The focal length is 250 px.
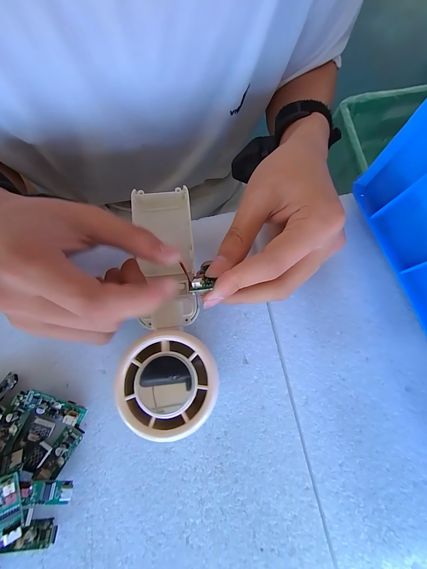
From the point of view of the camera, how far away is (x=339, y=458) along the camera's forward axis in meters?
0.169

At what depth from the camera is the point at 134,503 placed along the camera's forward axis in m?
0.162

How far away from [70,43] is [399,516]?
14.38 inches

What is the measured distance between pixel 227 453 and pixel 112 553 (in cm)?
9.3

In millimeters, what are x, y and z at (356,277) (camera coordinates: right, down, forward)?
(117, -6, 203)

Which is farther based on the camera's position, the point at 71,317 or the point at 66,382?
the point at 66,382

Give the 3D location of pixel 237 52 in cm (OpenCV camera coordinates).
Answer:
(1.9, -18.1, 19.2)

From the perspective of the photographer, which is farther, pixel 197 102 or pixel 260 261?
pixel 197 102

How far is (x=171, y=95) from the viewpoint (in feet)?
0.662

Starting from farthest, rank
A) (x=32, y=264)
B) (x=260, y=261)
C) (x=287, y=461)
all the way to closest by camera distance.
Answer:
1. (x=287, y=461)
2. (x=260, y=261)
3. (x=32, y=264)

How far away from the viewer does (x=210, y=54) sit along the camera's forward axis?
184 millimetres

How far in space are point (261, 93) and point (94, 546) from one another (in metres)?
0.390

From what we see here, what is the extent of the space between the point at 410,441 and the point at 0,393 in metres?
0.287

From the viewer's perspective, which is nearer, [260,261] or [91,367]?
[260,261]

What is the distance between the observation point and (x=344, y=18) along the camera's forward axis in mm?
224

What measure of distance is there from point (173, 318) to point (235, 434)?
93 mm

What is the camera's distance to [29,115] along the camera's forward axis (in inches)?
7.72

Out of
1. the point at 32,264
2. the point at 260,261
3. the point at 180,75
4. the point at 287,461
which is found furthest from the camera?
the point at 180,75

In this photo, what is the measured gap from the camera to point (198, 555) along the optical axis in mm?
157

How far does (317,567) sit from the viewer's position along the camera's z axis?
15.4 cm

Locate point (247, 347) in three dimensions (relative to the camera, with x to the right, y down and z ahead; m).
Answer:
(0.026, 0.047, 0.185)

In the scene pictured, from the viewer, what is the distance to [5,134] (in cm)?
21.8

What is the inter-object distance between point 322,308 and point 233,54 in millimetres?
210
